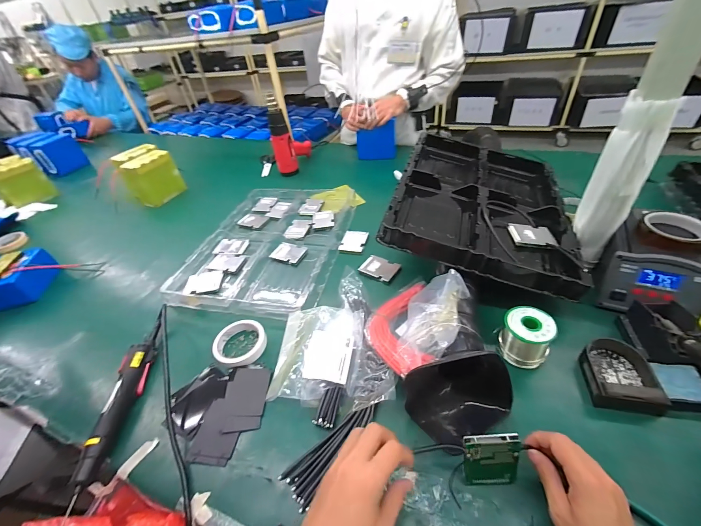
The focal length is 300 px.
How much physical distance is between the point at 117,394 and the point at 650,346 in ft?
2.682

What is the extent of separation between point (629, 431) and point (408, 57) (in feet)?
3.666

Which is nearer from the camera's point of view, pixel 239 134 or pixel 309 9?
pixel 309 9

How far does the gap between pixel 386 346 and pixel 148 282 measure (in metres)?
0.655

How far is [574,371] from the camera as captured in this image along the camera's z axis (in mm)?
471

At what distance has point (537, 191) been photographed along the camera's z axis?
0.772 meters

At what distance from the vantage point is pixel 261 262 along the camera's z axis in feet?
2.409

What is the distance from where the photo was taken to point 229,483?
404 millimetres

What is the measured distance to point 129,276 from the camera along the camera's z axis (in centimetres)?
79.4

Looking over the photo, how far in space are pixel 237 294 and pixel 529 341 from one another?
55.8cm

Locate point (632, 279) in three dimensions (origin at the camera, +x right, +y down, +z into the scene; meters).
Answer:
(0.467, 0.028, 0.502)

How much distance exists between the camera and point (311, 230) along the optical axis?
824 millimetres

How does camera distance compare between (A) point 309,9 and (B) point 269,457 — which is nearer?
(B) point 269,457

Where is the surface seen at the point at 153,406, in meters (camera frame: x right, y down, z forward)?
(-0.345, 0.251, 0.531)

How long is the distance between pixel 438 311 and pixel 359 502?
9.73 inches

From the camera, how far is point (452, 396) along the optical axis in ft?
1.433

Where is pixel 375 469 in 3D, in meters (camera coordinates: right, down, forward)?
(0.023, 0.189, 0.277)

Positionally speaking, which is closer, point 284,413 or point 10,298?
point 284,413

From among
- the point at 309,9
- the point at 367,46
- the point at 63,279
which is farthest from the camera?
the point at 309,9

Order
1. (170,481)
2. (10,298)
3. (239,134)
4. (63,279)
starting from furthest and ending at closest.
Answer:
(239,134) → (63,279) → (10,298) → (170,481)

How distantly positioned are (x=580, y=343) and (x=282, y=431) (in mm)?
497

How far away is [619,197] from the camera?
494 mm

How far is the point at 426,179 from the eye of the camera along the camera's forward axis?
2.249ft
